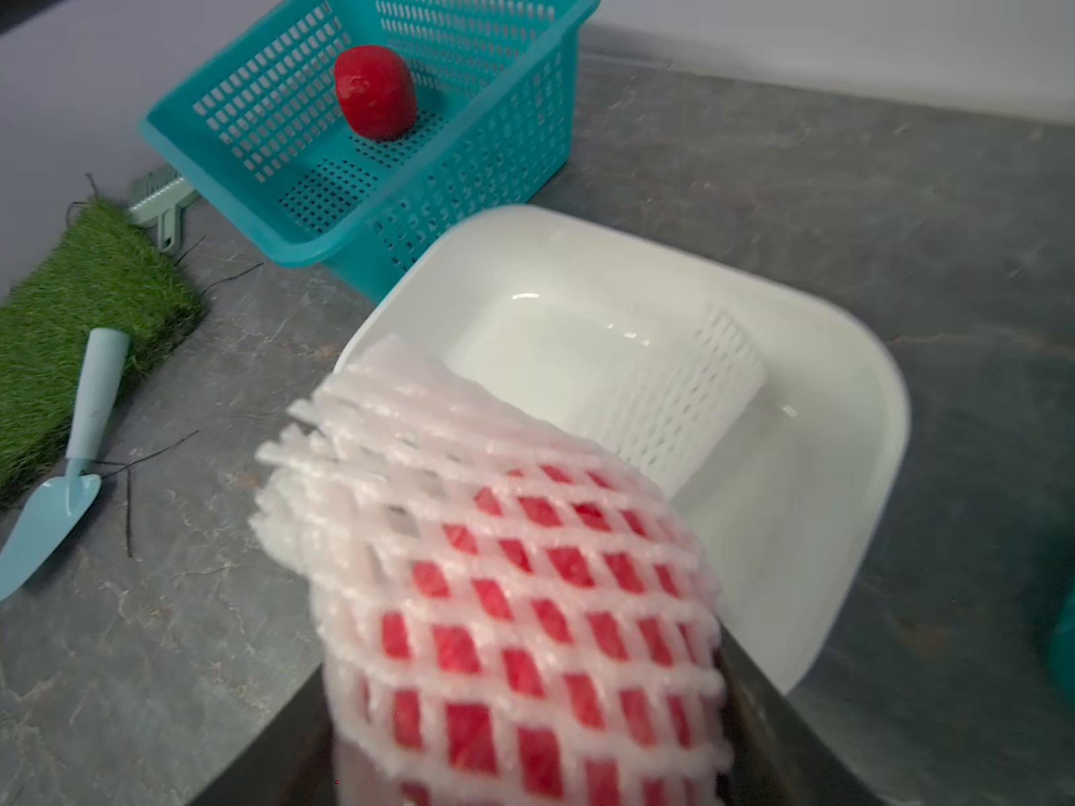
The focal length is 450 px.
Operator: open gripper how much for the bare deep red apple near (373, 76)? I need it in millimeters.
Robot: It measures about 68 mm.
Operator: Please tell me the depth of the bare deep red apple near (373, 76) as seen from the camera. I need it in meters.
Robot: That's 0.40 m.
